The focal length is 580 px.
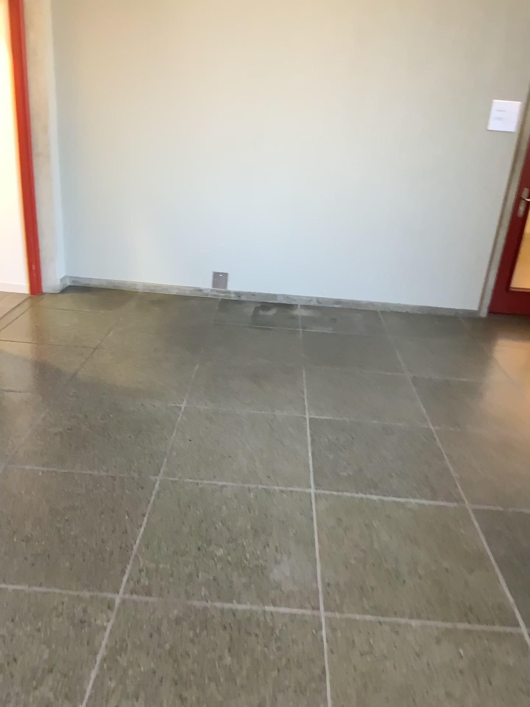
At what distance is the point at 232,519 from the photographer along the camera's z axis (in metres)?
2.38

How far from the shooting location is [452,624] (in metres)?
1.97

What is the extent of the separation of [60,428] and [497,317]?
364 centimetres

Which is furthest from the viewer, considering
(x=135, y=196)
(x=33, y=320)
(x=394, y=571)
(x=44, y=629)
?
(x=135, y=196)

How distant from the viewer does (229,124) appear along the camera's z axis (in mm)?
4562

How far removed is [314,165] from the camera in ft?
15.3

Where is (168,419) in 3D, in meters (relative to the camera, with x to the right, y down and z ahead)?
(-0.50, 0.39, 3.07)

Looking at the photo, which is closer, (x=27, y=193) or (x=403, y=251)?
(x=27, y=193)

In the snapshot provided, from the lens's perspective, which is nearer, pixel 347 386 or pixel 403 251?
pixel 347 386

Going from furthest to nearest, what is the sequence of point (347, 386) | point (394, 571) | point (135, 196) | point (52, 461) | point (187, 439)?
point (135, 196)
point (347, 386)
point (187, 439)
point (52, 461)
point (394, 571)

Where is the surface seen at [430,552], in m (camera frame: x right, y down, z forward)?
(0.65, 0.81, 2.29)

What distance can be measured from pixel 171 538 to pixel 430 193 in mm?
3572

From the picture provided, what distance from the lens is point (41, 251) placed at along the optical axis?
4699 mm

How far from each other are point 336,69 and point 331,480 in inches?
126

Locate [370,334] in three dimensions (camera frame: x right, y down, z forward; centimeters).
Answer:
(81, -9, 446)

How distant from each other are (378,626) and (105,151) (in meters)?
4.03

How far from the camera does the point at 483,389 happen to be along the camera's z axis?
369 centimetres

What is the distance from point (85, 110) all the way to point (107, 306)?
1532mm

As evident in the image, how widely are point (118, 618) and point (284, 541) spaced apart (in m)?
0.69

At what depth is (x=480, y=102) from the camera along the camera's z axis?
4.45m

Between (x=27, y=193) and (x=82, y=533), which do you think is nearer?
(x=82, y=533)

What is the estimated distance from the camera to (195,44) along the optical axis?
4363mm

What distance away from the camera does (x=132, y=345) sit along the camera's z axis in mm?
3941
